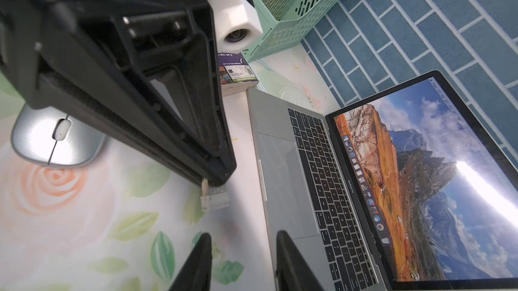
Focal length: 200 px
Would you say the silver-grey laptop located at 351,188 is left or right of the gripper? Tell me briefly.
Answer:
The answer is right.
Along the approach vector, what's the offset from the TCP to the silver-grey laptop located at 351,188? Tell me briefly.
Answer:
Roughly 23.6 cm.
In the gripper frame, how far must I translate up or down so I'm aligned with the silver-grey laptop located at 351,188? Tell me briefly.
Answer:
It's 18.6 cm down.
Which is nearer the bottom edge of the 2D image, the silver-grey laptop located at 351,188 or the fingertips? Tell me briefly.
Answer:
The fingertips are nearer the bottom of the 2D image than the silver-grey laptop located at 351,188.
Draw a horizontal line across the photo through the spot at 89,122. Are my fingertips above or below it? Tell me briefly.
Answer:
The fingertips appear below the spot at 89,122 in the photo.
